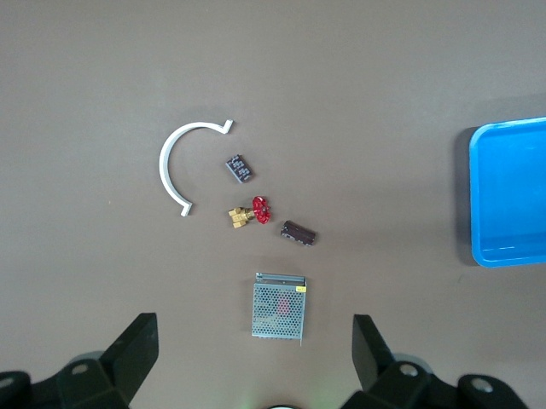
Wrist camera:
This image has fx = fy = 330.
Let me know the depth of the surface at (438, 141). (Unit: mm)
608

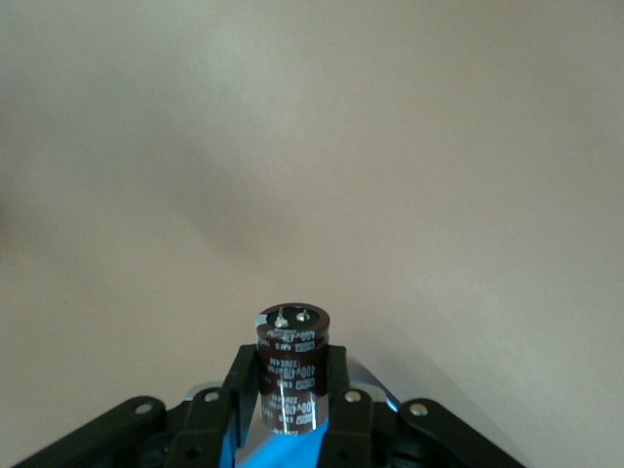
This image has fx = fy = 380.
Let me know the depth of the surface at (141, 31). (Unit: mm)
309

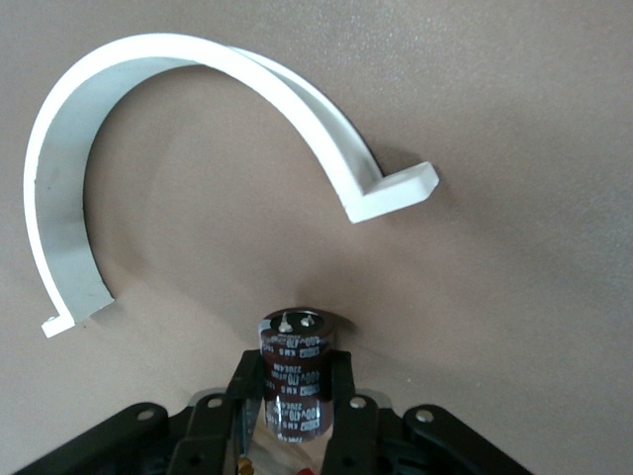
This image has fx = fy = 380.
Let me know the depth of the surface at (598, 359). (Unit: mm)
134

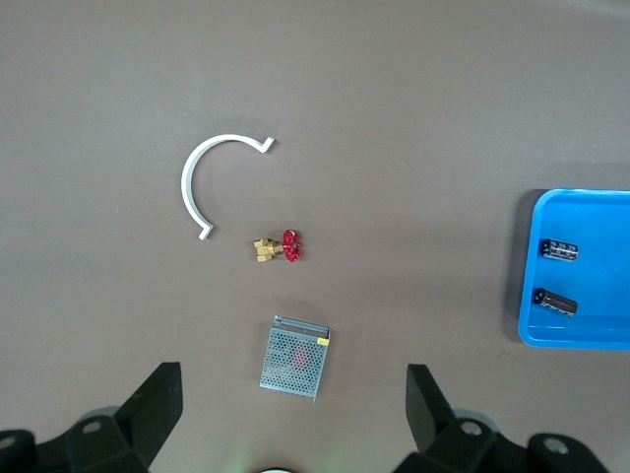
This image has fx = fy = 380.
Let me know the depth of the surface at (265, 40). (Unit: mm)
589

